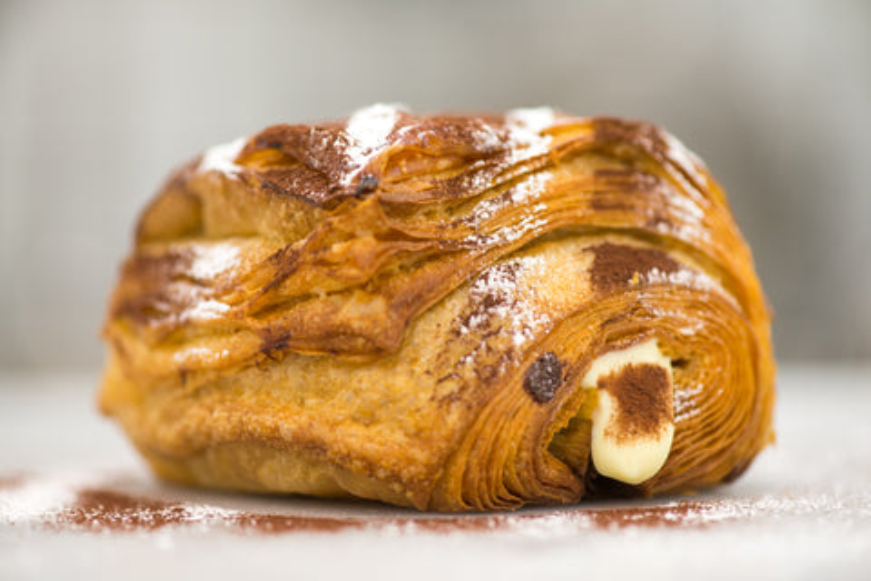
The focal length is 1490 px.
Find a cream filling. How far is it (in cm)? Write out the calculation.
Pixel: (610, 418)
Opposite edges: (625, 349), (628, 483)
Size in pixels = √((628 − 625)² + (483 − 349)²) = 134 px
Physical size ≈ 2.0 cm
Distance = focal length × physical size / size in pixels = 1490 × 2.0 / 134 = 22.2 cm
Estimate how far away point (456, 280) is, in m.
0.215
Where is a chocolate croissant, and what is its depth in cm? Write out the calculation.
Pixel: (443, 313)
Opposite edges: (111, 313), (764, 318)
Size in pixels = √((764 − 111)² + (318 − 313)²) = 653 px
Physical size ≈ 9.8 cm
Distance = focal length × physical size / size in pixels = 1490 × 9.8 / 653 = 22.4 cm
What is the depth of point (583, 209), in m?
0.226
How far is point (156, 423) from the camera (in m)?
0.251
